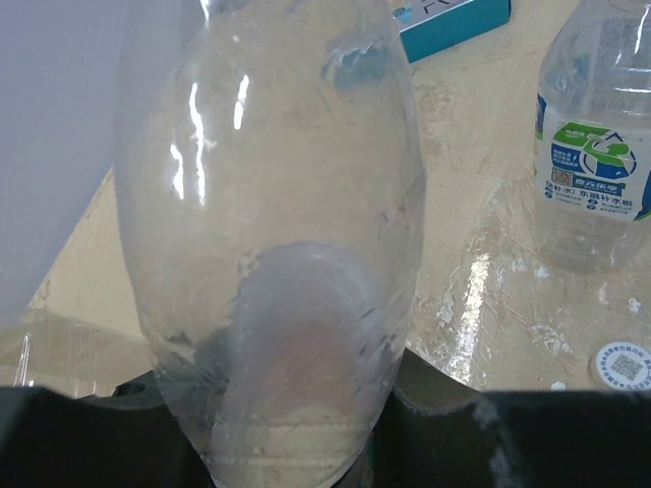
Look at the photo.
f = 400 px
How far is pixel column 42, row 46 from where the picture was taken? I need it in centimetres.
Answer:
about 50.2 cm
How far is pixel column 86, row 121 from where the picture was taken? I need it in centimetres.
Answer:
about 55.8 cm
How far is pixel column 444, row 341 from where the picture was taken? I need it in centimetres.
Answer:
about 27.7 cm
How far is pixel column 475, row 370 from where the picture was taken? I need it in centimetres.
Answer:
about 26.0 cm
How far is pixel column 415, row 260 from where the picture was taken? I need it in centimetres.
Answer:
about 31.4 cm
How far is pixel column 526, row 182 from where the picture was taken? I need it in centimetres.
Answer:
about 30.7 cm
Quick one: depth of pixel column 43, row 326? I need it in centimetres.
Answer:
about 19.2 cm
